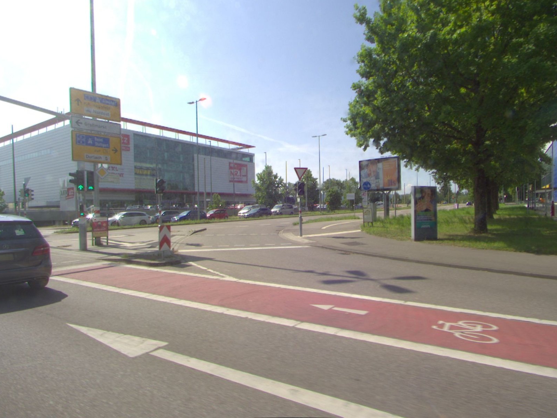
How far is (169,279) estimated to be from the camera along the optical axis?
26.7 ft

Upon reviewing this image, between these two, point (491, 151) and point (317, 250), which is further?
point (491, 151)

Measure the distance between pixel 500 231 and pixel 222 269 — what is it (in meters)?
16.7

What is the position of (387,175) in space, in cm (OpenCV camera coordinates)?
(960, -286, 2968)

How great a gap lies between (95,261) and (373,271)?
8705 millimetres

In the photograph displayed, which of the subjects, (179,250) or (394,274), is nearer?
(394,274)

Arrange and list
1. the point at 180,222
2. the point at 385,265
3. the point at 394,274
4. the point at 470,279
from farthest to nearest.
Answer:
the point at 180,222
the point at 385,265
the point at 394,274
the point at 470,279

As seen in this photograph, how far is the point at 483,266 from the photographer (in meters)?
9.25

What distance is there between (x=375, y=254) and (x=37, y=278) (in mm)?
9718

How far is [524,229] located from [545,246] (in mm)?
8275

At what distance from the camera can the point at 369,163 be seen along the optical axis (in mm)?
30727

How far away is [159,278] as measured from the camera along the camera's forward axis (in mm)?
8186

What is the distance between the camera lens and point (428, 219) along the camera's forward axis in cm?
1547

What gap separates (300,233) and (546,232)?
43.5 ft

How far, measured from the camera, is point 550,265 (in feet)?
29.9

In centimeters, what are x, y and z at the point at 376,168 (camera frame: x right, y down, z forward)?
(880, -345, 3031)

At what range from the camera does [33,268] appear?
6.56 metres

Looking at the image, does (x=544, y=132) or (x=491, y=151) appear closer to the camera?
(x=544, y=132)

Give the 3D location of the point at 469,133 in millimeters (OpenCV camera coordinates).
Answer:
(9642, -3633, 16937)

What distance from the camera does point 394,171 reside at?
96.0 feet

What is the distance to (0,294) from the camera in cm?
678

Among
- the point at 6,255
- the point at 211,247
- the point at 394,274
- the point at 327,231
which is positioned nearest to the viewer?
the point at 6,255

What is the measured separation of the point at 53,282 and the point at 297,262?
21.0 feet
